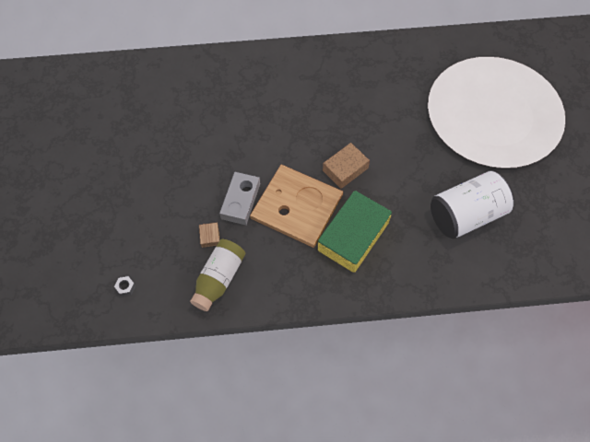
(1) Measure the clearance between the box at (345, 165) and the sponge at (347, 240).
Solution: About 3.0 cm.
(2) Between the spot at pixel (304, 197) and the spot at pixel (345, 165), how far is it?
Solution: About 8.7 cm.
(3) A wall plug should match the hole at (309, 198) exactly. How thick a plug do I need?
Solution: About 4.5 cm.
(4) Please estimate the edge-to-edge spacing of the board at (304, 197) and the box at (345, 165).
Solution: About 0.8 cm.
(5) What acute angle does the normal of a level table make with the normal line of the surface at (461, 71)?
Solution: About 12 degrees.
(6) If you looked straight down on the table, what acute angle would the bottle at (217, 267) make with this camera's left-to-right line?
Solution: About 64 degrees.
